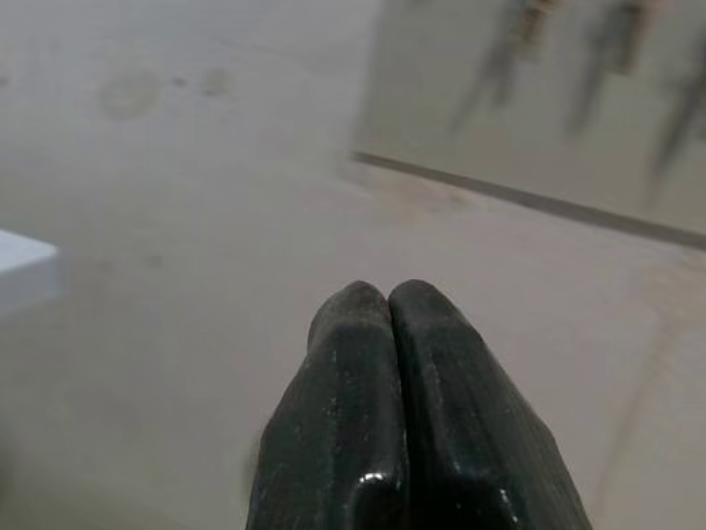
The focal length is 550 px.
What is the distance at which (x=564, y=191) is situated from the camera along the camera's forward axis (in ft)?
1.333

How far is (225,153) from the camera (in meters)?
0.510

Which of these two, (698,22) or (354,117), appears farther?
(354,117)

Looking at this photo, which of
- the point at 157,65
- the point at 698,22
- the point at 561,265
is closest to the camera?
the point at 698,22

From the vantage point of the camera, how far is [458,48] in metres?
0.408

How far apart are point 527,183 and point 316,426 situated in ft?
1.270

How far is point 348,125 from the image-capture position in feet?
1.505

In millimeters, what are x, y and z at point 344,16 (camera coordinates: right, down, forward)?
(-7, -199, 437)

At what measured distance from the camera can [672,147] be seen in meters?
0.374

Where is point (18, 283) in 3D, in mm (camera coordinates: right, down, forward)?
(-277, 15, 441)

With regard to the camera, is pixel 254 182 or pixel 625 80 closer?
pixel 625 80

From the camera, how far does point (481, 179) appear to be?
0.427 m

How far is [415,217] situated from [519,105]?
0.118 m

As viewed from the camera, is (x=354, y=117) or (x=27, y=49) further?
(x=27, y=49)

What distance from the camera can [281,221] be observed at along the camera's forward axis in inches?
19.89

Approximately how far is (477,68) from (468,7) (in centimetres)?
4.3

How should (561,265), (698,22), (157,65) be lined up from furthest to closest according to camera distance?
1. (157,65)
2. (561,265)
3. (698,22)

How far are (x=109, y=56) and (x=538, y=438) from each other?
58.0cm

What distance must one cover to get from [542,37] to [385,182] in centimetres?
15.7

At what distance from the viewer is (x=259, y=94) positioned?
0.483m

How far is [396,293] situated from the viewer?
3.66 inches

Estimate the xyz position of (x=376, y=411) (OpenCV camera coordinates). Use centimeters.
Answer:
(0.3, 1.7, 6.2)
